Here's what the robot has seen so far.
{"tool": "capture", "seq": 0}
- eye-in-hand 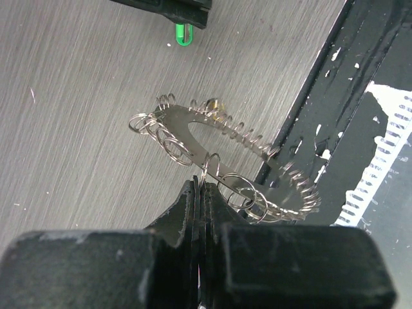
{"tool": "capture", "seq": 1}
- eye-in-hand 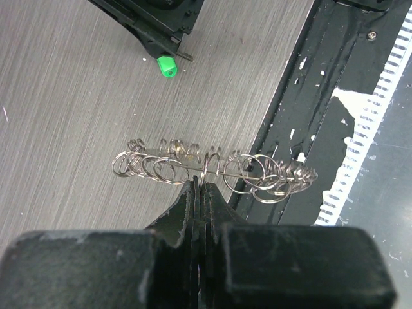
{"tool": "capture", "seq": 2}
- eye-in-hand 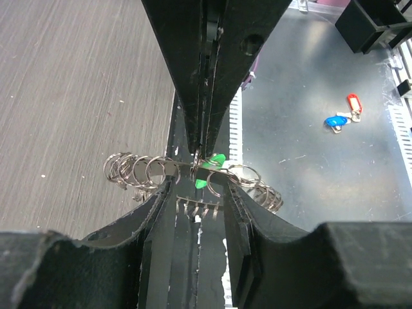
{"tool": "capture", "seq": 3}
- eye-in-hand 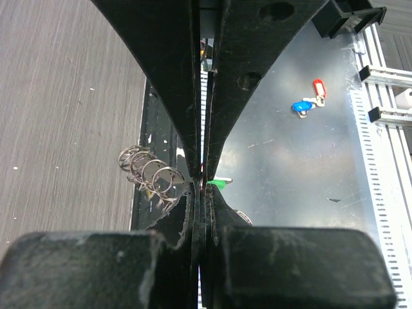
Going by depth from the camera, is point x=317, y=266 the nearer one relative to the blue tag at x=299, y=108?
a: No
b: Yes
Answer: b
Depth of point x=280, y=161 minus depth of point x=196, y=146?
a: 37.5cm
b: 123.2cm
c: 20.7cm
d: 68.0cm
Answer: a
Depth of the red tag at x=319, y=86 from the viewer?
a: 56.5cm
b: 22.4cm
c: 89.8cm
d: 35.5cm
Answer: a
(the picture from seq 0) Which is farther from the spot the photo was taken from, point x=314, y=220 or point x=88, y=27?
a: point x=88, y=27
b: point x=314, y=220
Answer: a
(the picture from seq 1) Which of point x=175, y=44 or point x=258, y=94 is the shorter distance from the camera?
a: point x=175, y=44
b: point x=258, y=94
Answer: a
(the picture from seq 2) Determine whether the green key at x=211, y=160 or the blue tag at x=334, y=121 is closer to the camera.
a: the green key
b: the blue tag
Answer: a
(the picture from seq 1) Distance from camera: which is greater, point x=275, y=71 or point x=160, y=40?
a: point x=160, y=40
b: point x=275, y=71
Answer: b
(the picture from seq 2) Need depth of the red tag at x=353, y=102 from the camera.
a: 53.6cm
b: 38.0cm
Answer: a
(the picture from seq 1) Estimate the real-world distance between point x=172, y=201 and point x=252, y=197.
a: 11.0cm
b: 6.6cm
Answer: a
